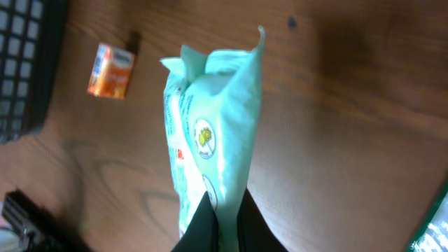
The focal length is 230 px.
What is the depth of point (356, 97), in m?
0.232
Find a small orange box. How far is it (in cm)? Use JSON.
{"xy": [114, 61], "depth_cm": 32.6}
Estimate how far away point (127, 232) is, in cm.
37.3
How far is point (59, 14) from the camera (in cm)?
42.5
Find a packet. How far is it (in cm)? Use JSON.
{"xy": [212, 94], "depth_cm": 8.4}
